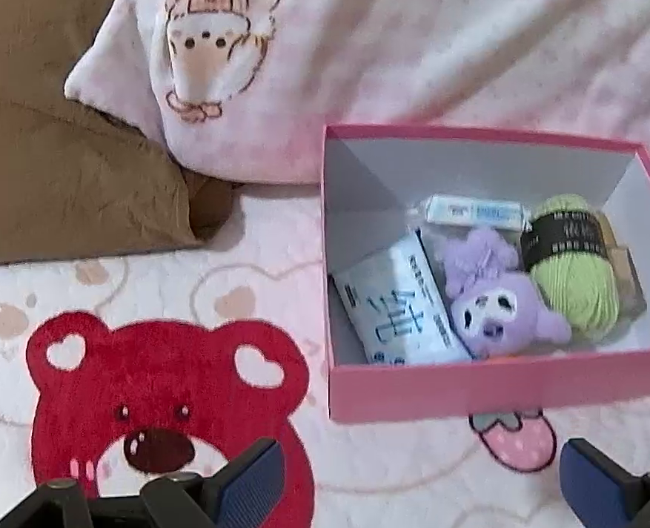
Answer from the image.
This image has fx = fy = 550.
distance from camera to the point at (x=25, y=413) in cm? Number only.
39.7
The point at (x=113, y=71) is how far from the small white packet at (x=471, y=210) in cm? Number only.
30.5
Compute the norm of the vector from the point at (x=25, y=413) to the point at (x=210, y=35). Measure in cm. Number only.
32.7
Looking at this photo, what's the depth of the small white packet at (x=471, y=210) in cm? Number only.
42.0
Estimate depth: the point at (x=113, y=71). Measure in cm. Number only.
39.9
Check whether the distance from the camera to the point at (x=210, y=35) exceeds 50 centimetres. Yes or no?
No
